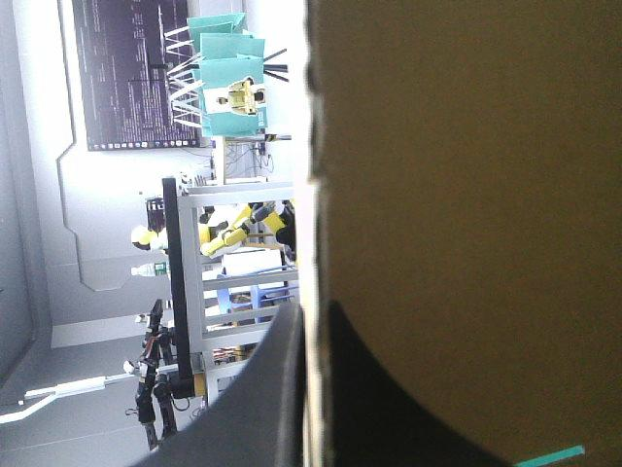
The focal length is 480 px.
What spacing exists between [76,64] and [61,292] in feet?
8.185

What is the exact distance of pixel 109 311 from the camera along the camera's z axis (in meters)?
5.596

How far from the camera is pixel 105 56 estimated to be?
5.156 m

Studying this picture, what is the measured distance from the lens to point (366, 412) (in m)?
0.071

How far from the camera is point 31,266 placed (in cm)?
523.5

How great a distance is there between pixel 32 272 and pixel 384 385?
600.6 cm

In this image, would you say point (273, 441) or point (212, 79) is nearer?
point (273, 441)

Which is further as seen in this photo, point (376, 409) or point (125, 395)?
point (125, 395)

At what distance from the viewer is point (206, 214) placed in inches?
138.61

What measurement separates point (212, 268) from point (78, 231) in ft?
6.827

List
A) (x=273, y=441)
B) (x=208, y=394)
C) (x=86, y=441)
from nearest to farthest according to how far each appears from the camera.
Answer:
(x=273, y=441) < (x=208, y=394) < (x=86, y=441)

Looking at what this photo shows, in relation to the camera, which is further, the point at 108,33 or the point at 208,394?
the point at 108,33

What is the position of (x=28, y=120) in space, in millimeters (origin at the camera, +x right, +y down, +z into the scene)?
(-2916, -935, 5089)

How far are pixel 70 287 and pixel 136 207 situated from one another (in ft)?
3.758

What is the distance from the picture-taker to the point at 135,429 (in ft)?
12.004

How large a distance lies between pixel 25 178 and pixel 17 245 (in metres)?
0.702

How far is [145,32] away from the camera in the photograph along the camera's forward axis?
5.218 meters

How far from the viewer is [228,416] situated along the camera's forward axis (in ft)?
0.231

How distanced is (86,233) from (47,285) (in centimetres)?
70.5

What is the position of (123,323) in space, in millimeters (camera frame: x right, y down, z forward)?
(-2097, 1308, 5541)

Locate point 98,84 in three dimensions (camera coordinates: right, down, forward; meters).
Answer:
(-2.229, -1.340, 5.186)

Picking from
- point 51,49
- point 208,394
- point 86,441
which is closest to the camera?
point 208,394

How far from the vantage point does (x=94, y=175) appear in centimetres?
531.1
